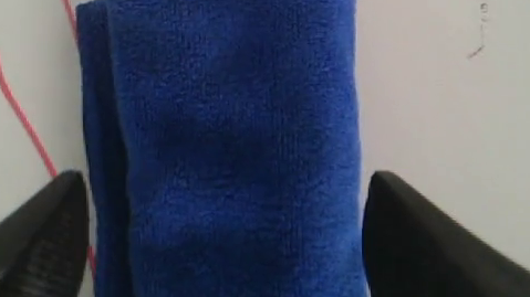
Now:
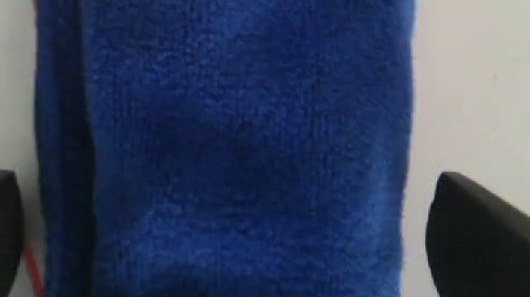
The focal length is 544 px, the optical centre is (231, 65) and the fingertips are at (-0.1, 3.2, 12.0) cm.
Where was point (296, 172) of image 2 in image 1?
[263, 152]
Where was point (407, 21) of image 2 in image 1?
[343, 37]
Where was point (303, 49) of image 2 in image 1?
[263, 62]
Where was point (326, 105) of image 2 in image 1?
[281, 101]
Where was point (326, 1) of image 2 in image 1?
[277, 27]
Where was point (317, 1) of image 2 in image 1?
[269, 28]
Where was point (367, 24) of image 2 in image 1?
[309, 42]
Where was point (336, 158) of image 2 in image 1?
[290, 139]
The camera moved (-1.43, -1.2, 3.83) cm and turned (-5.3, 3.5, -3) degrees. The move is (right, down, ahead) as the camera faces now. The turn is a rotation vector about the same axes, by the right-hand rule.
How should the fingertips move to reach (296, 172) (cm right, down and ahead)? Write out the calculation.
In image 1: (263, 152)
Lens distortion: small
Without the rotation = (263, 152) rotated by (5.3, -3.5, 3) degrees = (226, 102)
Shift in x = 226 - 296 = -70 px
Pixels from centre = 226 - 231 = -5 px
Depth = (focal length * move right - pixels from centre * move ahead) / shift = (544 * (-1.43) - (-5) * 3.83) / (-70) = (-777.92 - (-19.15)) / (-70) = -758.77 / (-70) = 10.8 cm
Right of the camera = (x - centre x) * depth / focal length = (296 - 231) * 10.8 / 544 = 1.3 cm
Down from the camera = (y - centre y) * depth / focal length = (172 - 65) * 10.8 / 544 = 2.1 cm
Offset = (right, down, depth) - fingertips = (1.3, 2.1, 10.8) - (-0.1, 3.2, 12.0) = (1.4, -1.1, -1.2) cm
Is that point where the fingertips would close? maybe
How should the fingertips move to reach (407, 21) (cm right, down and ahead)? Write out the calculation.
In image 1: (343, 37)
Lens distortion: small
Without the rotation = (343, 37) rotated by (5.3, -3.5, 3) degrees = (312, -8)
Shift in x = 312 - 407 = -95 px
Pixels from centre = 312 - 231 = 81 px
Depth = (focal length * move right - pixels from centre * move ahead) / shift = (544 * (-1.43) - 81 * 3.83) / (-95) = (-777.92 - 310.23) / (-95) = -1088.15 / (-95) = 11.5 cm
Right of the camera = (x - centre x) * depth / focal length = (407 - 231) * 11.5 / 544 = 3.7 cm
Down from the camera = (y - centre y) * depth / focal length = (21 - 65) * 11.5 / 544 = -0.9 cm
Offset = (right, down, depth) - fingertips = (3.7, -0.9, 11.5) - (-0.1, 3.2, 12.0) = (3.8, -4.1, -0.5) cm
Is that point where the fingertips would close? no
